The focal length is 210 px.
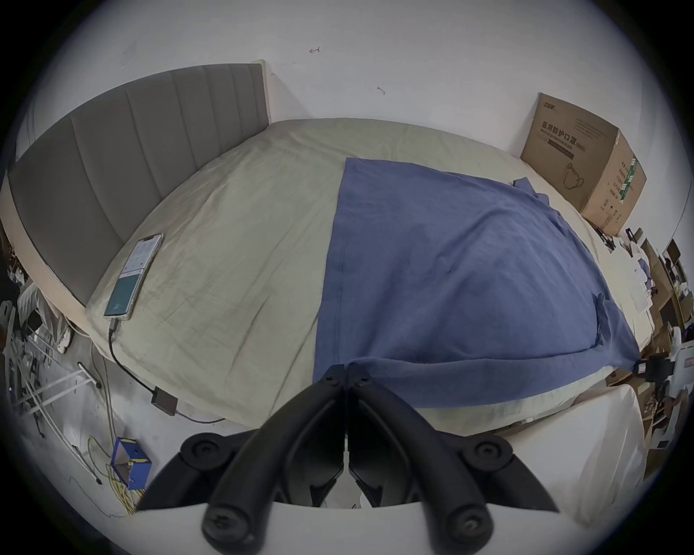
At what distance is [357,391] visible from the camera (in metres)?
0.081

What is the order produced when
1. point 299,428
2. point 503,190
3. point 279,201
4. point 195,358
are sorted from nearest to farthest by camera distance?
1. point 299,428
2. point 195,358
3. point 279,201
4. point 503,190

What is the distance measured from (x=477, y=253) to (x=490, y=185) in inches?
11.16

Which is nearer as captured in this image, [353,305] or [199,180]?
[353,305]

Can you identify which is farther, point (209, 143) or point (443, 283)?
point (209, 143)

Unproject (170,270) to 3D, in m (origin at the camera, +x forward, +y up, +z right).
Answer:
(0.217, 0.012, -0.246)

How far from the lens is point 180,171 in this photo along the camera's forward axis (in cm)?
39.1

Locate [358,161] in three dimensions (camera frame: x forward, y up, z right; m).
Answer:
(0.409, 0.259, 0.023)

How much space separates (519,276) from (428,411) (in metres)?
0.216

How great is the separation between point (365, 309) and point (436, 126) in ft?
3.747

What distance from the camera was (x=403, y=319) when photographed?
0.184 m

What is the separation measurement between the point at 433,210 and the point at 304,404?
0.317m

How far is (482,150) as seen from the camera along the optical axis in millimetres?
672

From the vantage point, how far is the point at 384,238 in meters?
0.253

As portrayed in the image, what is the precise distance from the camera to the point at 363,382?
3.42 inches

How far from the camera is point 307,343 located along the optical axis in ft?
0.566

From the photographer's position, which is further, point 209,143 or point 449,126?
point 449,126

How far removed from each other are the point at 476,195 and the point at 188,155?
74.1 cm

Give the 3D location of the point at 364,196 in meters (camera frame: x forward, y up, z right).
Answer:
(0.317, 0.135, 0.028)

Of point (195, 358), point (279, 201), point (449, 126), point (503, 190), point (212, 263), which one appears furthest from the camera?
point (449, 126)

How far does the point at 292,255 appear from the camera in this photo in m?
0.235

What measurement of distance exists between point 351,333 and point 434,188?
1.061ft

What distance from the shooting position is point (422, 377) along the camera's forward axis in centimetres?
13.3
